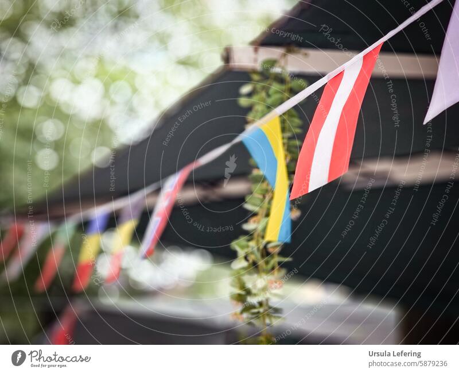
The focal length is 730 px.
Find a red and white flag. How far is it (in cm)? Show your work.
Pixel: (334, 127)
Endpoints: (297, 197), (380, 44)
Size in the image = √((380 - 297)² + (197 - 44)²) = 174 px
Actual size ≈ 27.9 cm
Distance from the camera = focal length · actual size / size in the image = 730 · 27.9 / 174 = 117.1 cm
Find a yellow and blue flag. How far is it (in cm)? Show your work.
Pixel: (274, 175)
Endpoints: (264, 125), (284, 242)
Size in the image = √((284 - 264)² + (242 - 125)²) = 119 px
Actual size ≈ 20.9 cm
Distance from the camera = focal length · actual size / size in the image = 730 · 20.9 / 119 = 128.2 cm
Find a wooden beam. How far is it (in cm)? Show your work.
Pixel: (331, 61)
Endpoints: (226, 56), (436, 68)
Size in the image = √((436 - 226)² + (68 - 56)²) = 210 px
Actual size ≈ 40.2 cm
Distance from the camera = focal length · actual size / size in the image = 730 · 40.2 / 210 = 139.7 cm
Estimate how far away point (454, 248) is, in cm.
143.1
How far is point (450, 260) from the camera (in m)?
1.42
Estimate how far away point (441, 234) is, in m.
1.42
